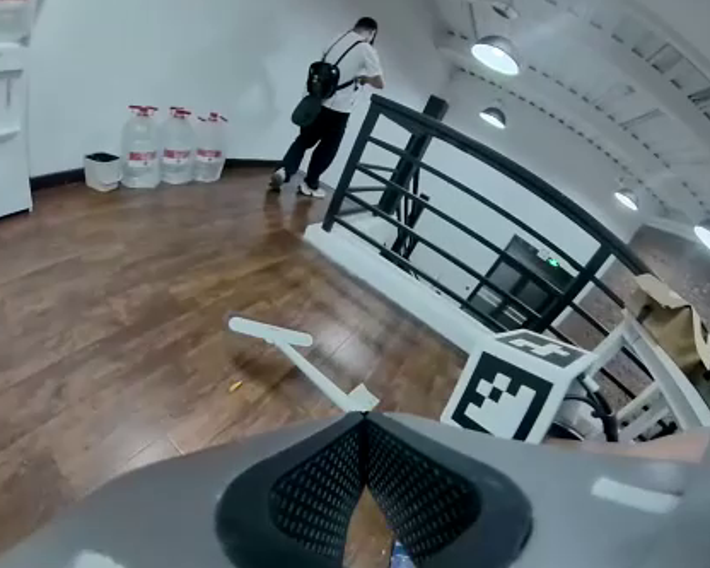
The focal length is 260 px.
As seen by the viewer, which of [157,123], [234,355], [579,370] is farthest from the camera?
[157,123]

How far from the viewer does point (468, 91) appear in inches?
173.15

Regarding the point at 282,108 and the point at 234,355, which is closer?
the point at 234,355

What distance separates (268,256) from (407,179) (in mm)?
1624

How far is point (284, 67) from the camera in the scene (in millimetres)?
1924

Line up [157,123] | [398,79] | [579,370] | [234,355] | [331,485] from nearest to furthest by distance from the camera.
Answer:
1. [331,485]
2. [579,370]
3. [234,355]
4. [157,123]
5. [398,79]

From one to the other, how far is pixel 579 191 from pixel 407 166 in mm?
4558

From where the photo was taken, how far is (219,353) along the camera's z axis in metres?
0.809

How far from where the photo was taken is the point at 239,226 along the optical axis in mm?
1489

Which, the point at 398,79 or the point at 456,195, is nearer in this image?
the point at 398,79

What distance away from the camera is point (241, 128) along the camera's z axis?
2021mm

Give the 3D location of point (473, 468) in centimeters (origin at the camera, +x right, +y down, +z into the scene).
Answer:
(3.4, 5.4, 6.1)

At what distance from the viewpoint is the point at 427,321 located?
57.90 inches

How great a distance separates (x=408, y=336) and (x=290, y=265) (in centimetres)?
74.3

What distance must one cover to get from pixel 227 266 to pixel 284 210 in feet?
2.904

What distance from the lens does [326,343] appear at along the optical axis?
3.442 feet

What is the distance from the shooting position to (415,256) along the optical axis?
16.413 feet

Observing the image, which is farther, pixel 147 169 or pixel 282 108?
pixel 282 108

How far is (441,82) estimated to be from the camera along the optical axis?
13.850 feet

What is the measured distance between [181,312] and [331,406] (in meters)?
0.652

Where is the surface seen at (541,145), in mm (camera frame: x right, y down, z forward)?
(3742, -2809, 4139)

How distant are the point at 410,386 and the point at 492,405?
3.261 feet

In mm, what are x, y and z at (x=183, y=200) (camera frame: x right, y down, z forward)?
(-1116, -548, 1463)
